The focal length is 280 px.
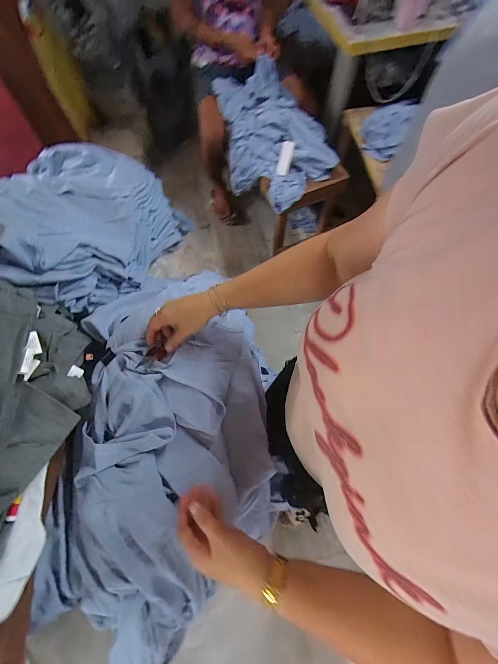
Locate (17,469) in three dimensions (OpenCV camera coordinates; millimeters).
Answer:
(-307, 182, 364)

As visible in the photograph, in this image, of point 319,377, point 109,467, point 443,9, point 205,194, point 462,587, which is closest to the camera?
point 462,587

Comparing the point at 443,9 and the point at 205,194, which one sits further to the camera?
the point at 205,194

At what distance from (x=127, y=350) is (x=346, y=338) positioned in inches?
14.37

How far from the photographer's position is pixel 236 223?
1.78m

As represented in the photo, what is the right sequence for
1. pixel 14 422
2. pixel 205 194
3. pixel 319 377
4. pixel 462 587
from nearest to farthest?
pixel 462 587 → pixel 319 377 → pixel 14 422 → pixel 205 194

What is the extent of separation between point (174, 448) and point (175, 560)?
0.14 meters

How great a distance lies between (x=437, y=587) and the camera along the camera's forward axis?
0.17m

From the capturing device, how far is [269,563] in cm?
31.1

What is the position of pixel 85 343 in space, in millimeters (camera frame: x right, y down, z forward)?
(-294, 21, 497)

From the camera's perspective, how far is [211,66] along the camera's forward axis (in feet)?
4.38

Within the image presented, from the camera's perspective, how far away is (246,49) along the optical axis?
1243mm

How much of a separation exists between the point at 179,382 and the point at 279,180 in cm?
105.3

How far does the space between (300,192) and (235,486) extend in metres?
1.12

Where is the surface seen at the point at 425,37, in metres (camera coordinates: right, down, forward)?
(0.735, -1.222, 1.187)

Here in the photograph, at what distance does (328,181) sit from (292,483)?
1210 mm

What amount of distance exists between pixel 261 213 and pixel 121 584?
1.77 m

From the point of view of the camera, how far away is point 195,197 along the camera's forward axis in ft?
5.83

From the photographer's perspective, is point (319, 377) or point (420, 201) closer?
point (420, 201)

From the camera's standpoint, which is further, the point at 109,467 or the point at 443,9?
the point at 443,9

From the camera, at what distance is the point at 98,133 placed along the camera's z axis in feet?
5.57

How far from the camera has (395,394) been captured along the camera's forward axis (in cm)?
20.1

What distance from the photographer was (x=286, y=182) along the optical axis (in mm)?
1173
